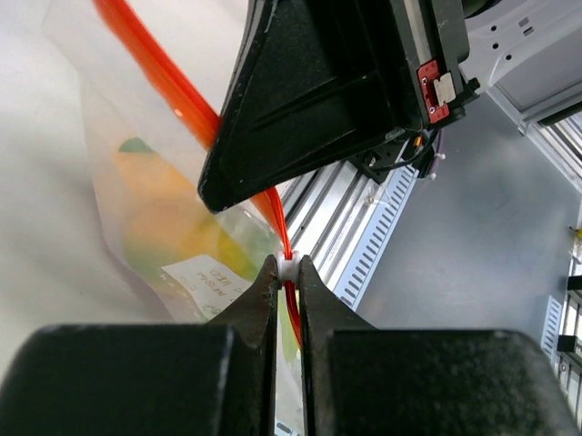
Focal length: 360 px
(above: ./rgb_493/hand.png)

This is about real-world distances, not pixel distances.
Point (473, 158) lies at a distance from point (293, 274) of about 0.598 m.
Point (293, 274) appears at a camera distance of 0.122 m.
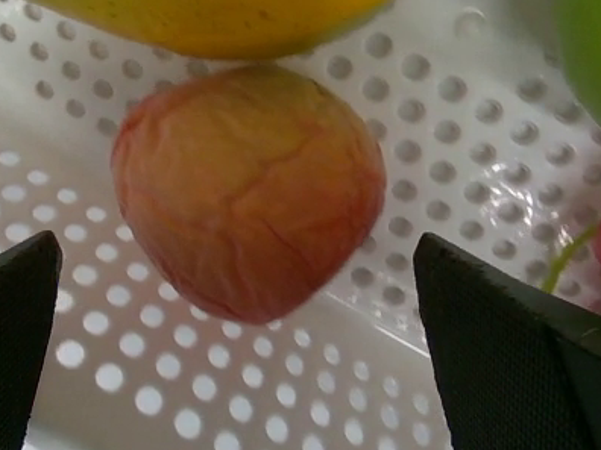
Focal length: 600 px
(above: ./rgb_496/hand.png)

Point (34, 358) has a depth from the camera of 0.129 m.
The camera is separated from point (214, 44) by 0.123 m.
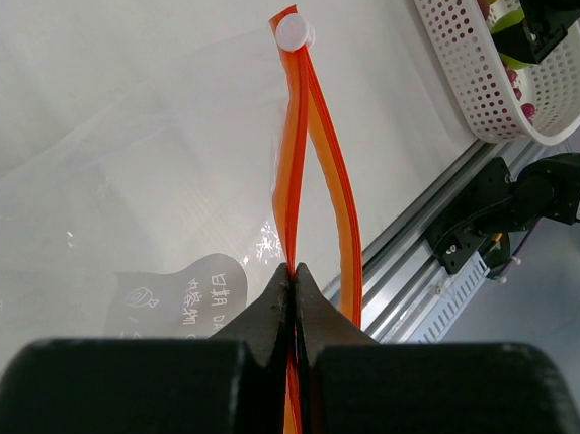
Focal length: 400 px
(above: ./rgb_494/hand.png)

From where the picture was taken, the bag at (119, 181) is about 0.310 m away.
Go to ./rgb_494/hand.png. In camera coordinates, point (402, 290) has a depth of 0.448 m.
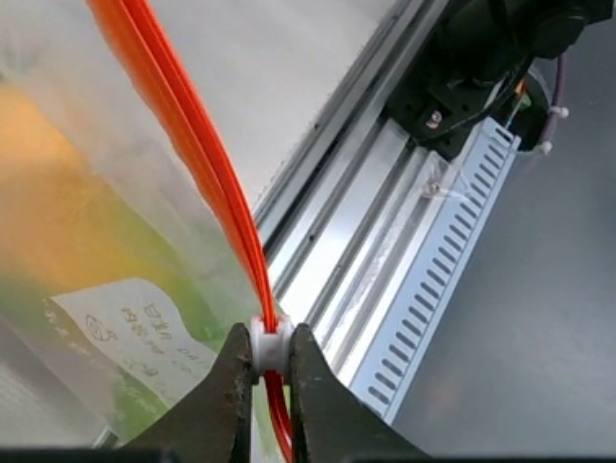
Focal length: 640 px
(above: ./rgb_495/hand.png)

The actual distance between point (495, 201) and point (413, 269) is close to 0.106 m.
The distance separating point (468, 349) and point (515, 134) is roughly 0.199 m.
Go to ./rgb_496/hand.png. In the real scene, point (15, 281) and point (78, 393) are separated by 0.040 m, point to point.
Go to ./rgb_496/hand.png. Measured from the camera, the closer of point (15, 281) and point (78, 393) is point (15, 281).
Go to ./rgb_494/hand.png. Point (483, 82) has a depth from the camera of 0.475 m.
